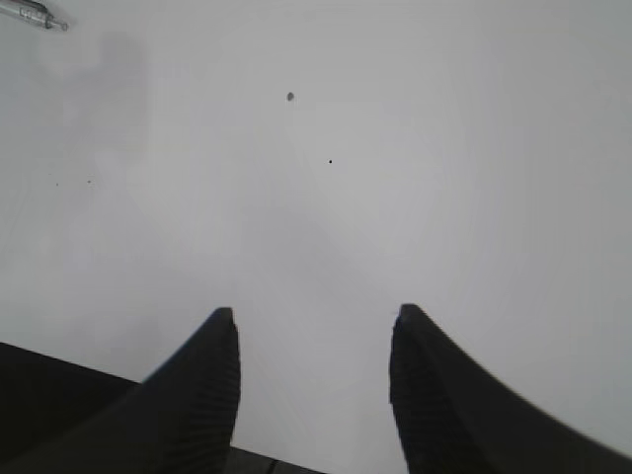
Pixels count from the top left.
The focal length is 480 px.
Verify: the spot at x=148, y=289 has smaller depth from the camera than the spot at x=483, y=408.
no

How far is the spot at x=507, y=122 to the spot at x=406, y=143?
Close to 83 mm.

Has the spot at x=507, y=122 got more than 500 mm of space between it and the camera?
no

Give the depth of the spot at x=294, y=106 relative to the camera.
Maybe 370 mm.

Estimate depth: the spot at x=406, y=143.
377 mm.

